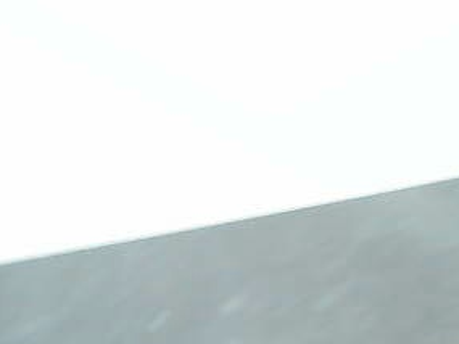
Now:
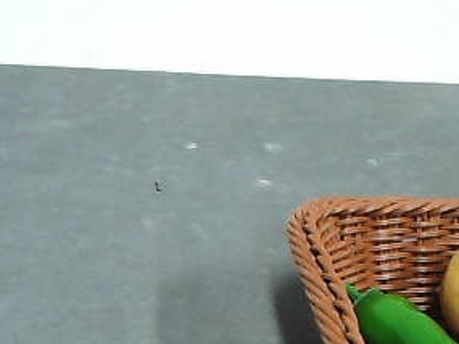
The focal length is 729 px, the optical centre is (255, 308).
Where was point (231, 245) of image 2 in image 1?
out of view
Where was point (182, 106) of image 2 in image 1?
[145, 277]
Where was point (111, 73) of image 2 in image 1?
[77, 252]
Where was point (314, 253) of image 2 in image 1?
out of view
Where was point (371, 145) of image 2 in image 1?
[319, 283]
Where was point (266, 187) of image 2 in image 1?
out of view
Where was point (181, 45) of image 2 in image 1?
[135, 214]
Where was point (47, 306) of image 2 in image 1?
out of view
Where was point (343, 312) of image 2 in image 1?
out of view
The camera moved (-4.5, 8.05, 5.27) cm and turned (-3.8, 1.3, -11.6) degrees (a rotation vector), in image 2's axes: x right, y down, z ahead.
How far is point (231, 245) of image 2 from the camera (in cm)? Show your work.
Same point in image 1: out of view, so can't triangulate
Depth ≈ 44.5 cm
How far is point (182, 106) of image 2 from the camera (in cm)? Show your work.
Same point in image 1: (145, 277)
Lens distortion: small
Corrected for the turn = (145, 277) rotated by (3.8, -1.3, 11.6) degrees = (141, 205)
Disparity in y = 205 - 106 = 99 px
Pixels from centre = 205 - 308 = -103 px
Depth = (focal length × move down - pixels from centre × move ahead) / disparity = (729 × 8.05 - (-103) × 5.27) / 99 = (5868.45 - (-542.81)) / 99 = 6411.26 / 99 = 64.8 cm
